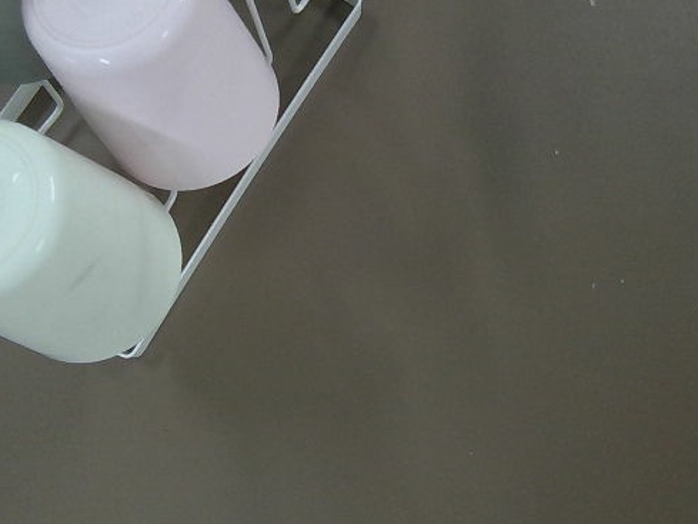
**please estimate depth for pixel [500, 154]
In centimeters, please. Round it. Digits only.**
35

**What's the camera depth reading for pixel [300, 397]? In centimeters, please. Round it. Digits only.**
33

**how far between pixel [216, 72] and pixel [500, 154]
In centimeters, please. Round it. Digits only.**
18

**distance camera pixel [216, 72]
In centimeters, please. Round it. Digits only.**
22

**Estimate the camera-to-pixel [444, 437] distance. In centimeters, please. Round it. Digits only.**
33

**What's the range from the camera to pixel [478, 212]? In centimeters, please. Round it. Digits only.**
35

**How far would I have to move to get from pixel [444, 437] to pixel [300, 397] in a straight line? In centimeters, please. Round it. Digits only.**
7

